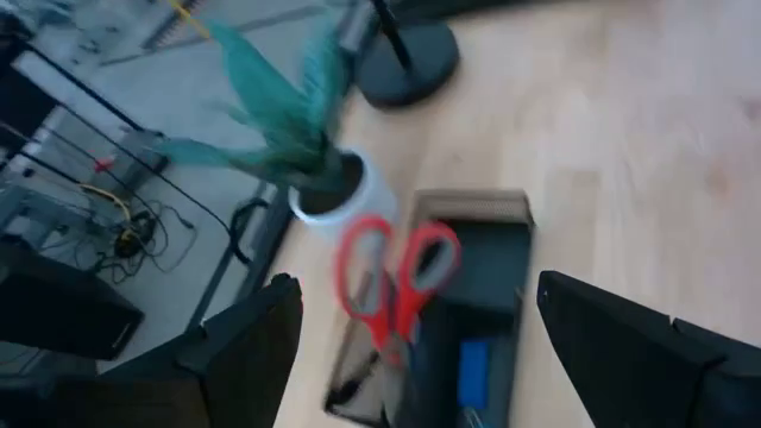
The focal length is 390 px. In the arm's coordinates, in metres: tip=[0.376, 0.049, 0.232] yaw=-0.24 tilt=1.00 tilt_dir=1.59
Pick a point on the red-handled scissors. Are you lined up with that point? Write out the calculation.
Red-handled scissors: at (392, 304)
Where the gripper would land, going straight down: (515, 408)
Error right in the picture ≈ -0.061 m
Error up in the picture ≈ 0.054 m
Picture right, in the arm's axes = (cos(yaw), sin(yaw)) = (cos(-0.24), sin(-0.24)) = (0.971, -0.238)
Picture up, in the arm's axes = (-sin(yaw), cos(yaw)) = (0.238, 0.971)
Move = error right · picture right + error up · picture up = -0.061 · (0.971, -0.238) + 0.054 · (0.238, 0.971) = (-0.046, 0.067) m
New position = tip + move = (0.376, 0.049) + (-0.046, 0.067) = (0.330, 0.116) m
Length of the move = √((-0.046)² + 0.067²) = 0.081 m
Lined up (within 0.02 m)? 0.081 ≥ 0.02, so no
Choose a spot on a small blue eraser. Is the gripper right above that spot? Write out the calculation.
Small blue eraser: at (473, 348)
Where the gripper would land, going straight down: (515, 408)
Error right in the picture ≈ -0.025 m
Error up in the picture ≈ 0.046 m
Picture right, in the arm's axes = (cos(yaw), sin(yaw)) = (cos(-0.24), sin(-0.24)) = (0.971, -0.238)
Picture up, in the arm's axes = (-sin(yaw), cos(yaw)) = (0.238, 0.971)
Move = error right · picture right + error up · picture up = -0.025 · (0.971, -0.238) + 0.046 · (0.238, 0.971) = (-0.013, 0.051) m
New position = tip + move = (0.376, 0.049) + (-0.013, 0.051) = (0.363, 0.100) m
Length of the move = √((-0.013)² + 0.051²) = 0.053 m
Lined up (within 0.02 m)? 0.053 ≥ 0.02, so no
